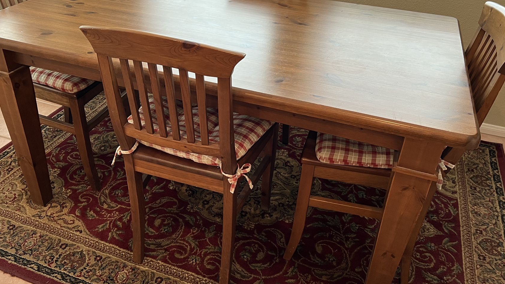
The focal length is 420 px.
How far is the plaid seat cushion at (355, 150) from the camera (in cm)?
139.9
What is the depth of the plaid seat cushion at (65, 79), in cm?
175.0
